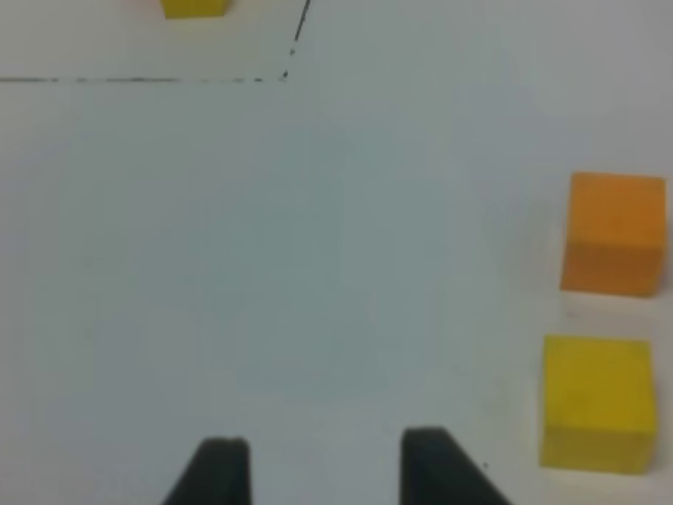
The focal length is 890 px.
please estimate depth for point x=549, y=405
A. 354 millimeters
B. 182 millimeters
A. 354 millimeters
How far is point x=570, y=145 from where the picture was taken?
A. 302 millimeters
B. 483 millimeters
B. 483 millimeters
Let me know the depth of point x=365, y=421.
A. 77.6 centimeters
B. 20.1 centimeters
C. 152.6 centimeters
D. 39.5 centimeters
D. 39.5 centimeters
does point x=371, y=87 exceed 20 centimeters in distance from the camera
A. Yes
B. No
A. Yes
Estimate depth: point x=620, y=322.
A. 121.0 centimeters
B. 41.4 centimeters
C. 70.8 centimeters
B. 41.4 centimeters
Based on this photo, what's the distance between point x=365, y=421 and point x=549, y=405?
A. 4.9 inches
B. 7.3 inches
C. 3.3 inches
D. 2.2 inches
C. 3.3 inches
